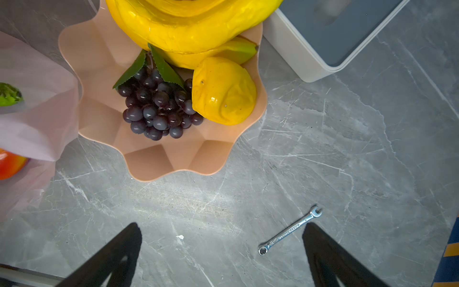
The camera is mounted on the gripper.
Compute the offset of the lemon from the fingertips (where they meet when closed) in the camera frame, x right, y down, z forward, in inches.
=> (-0.1, -3.8, 2.9)
